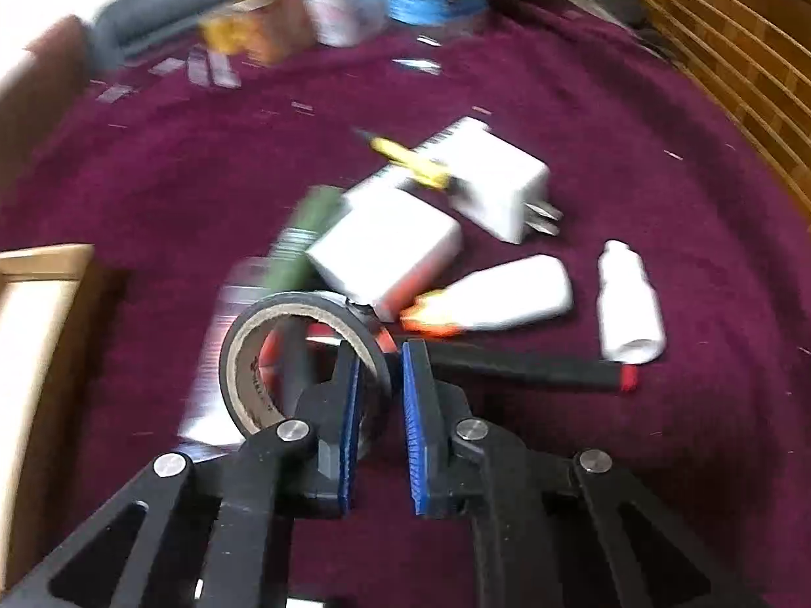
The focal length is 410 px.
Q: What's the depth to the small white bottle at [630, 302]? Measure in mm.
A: 151 mm.
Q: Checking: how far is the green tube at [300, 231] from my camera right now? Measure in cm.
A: Looks like 21.4 cm.
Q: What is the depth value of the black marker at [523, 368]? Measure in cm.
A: Roughly 15.3 cm.
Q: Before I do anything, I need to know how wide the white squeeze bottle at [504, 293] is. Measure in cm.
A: It's about 2.8 cm across.
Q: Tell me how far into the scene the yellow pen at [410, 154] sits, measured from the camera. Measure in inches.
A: Approximately 9.4 in.
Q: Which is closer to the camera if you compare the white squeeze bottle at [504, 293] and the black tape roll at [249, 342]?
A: The nearer one is the black tape roll.
